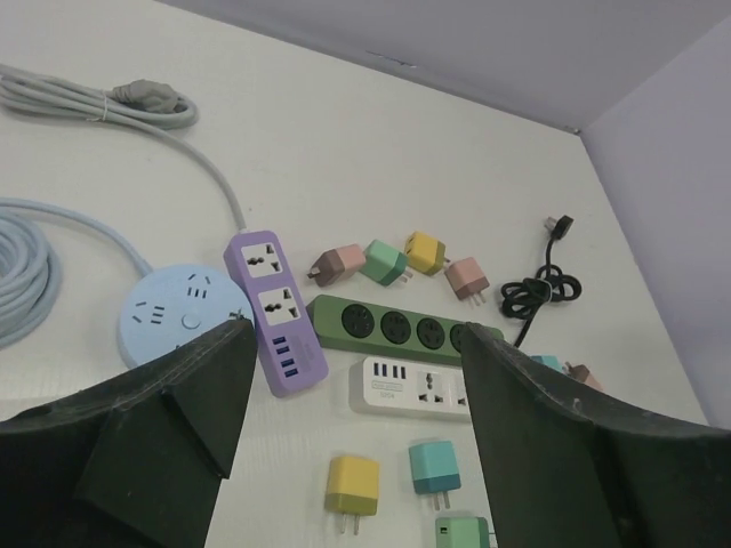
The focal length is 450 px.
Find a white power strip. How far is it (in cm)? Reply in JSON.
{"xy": [386, 387], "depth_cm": 43.8}
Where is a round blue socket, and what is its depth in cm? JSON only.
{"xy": [178, 301], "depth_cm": 37.8}
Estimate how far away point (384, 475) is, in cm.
43.0
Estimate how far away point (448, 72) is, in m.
0.795
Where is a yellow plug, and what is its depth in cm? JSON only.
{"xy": [425, 250], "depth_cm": 55.0}
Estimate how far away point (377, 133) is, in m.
0.642
